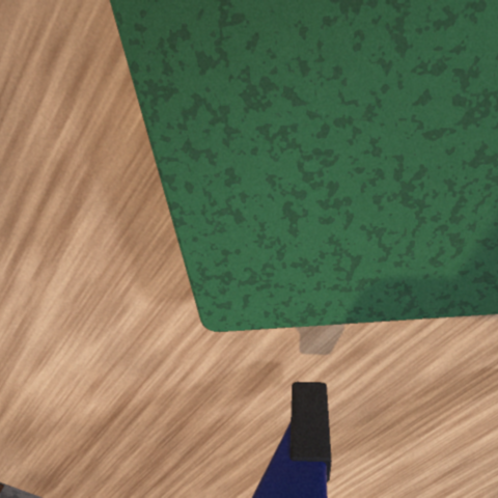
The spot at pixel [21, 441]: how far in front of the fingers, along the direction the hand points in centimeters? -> Approx. 1.6 cm
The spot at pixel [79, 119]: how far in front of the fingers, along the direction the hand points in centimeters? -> Approx. 1.5 cm
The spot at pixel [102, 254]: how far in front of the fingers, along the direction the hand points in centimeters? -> Approx. 1.5 cm
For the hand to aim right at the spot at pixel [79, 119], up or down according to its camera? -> Up
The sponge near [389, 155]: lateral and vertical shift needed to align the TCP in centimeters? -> 2.4 cm left, 7.7 cm up
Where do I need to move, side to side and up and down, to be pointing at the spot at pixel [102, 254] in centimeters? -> 9.4 cm left, 3.9 cm up
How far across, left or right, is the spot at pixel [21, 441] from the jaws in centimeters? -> 14.6 cm left
